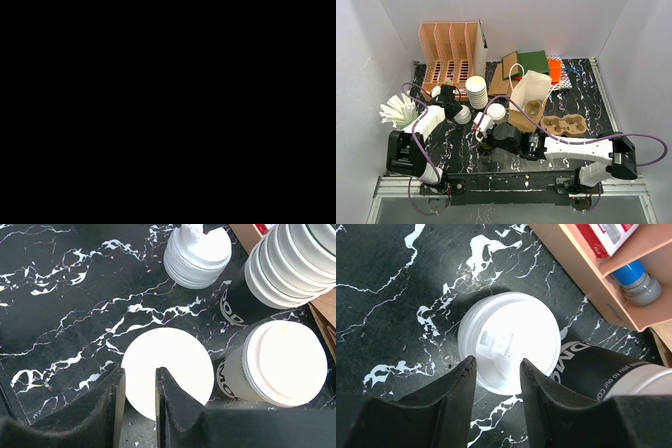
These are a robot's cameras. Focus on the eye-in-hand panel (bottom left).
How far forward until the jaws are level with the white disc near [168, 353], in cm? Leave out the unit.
6.4

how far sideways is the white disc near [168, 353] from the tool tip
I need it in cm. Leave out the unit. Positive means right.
2.3

